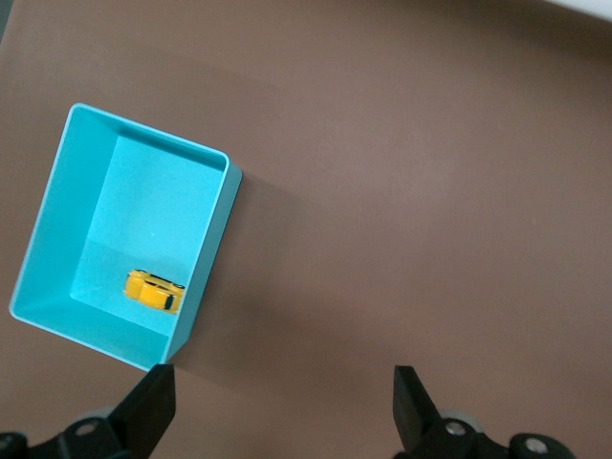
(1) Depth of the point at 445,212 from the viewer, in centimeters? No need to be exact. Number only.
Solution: 57
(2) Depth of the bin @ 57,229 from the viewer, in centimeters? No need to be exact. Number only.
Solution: 55
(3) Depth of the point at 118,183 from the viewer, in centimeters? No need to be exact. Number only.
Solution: 61
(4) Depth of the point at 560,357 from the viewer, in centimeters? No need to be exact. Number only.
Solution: 56
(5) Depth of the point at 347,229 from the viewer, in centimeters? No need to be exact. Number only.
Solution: 58
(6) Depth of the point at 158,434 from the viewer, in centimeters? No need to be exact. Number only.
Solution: 13
